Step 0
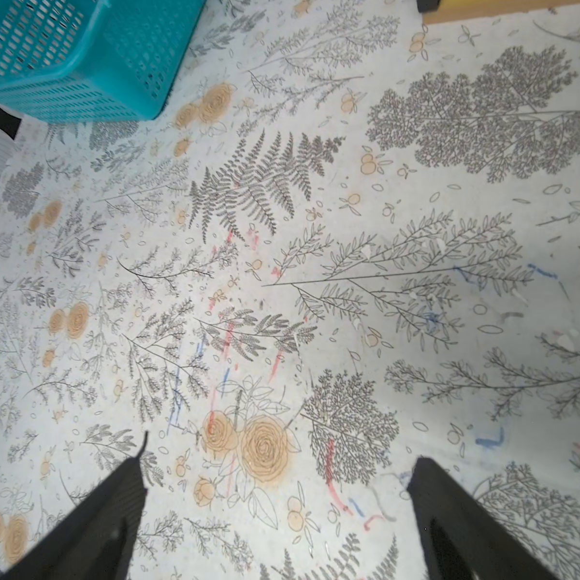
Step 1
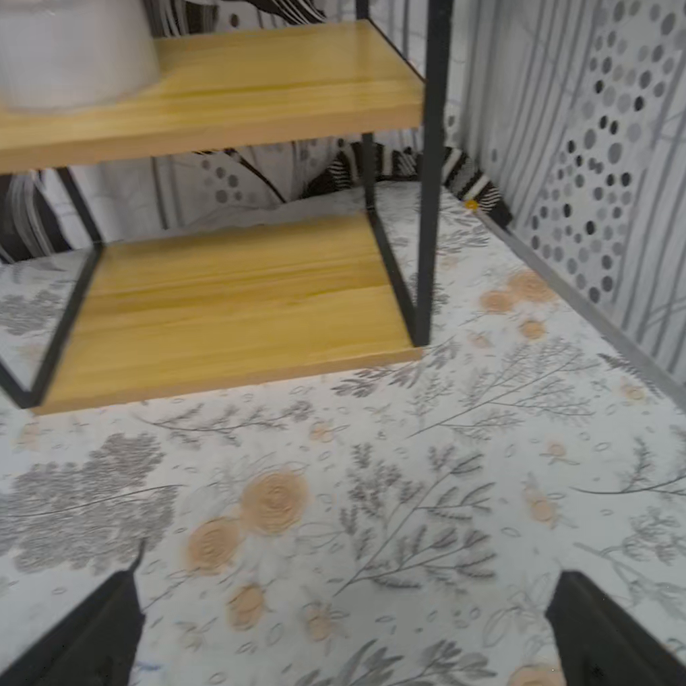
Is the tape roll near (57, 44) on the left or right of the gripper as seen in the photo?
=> Left
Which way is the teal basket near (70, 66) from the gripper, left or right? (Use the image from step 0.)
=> Left
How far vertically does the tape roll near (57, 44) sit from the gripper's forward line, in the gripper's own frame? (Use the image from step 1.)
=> Up by 10.9 cm
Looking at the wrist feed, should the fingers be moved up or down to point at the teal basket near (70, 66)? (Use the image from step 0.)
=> Up
